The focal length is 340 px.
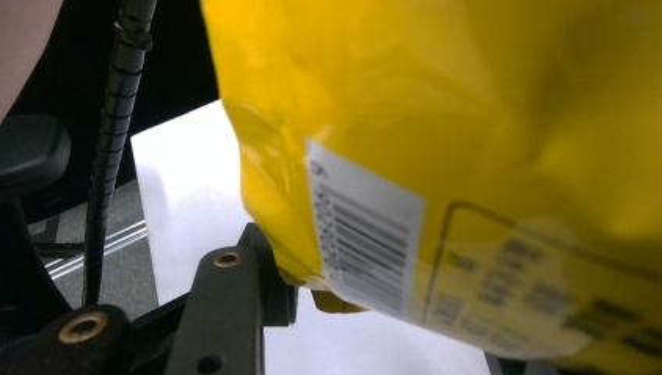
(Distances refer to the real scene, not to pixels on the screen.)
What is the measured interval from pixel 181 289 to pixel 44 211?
4.016 feet

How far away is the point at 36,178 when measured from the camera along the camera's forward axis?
0.661ft

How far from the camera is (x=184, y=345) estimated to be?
0.058 metres

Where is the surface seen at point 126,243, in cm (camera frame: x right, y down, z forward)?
(-69.3, 19.1, 114.7)

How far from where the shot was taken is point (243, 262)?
0.270ft

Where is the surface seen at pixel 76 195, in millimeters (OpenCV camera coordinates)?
(-846, 26, 1123)

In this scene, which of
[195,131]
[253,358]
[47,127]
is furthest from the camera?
[195,131]

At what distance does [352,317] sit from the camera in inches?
7.86

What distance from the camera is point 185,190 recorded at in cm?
29.9

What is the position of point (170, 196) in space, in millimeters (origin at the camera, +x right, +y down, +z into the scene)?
(-140, 8, 297)

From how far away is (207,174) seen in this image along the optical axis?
1.005 feet

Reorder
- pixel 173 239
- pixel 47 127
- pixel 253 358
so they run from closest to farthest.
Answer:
pixel 253 358, pixel 47 127, pixel 173 239

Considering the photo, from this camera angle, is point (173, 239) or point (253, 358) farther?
point (173, 239)

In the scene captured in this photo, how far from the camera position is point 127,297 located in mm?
1006

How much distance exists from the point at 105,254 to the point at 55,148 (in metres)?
1.114

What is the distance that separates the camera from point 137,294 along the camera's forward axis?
100.6cm

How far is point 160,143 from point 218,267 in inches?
12.26

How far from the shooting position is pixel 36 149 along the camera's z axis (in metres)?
0.205

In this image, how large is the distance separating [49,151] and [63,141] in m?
0.012

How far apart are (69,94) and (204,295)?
3.543 ft

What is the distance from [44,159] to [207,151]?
0.453 ft

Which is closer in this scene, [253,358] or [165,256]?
[253,358]

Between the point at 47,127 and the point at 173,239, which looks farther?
the point at 173,239
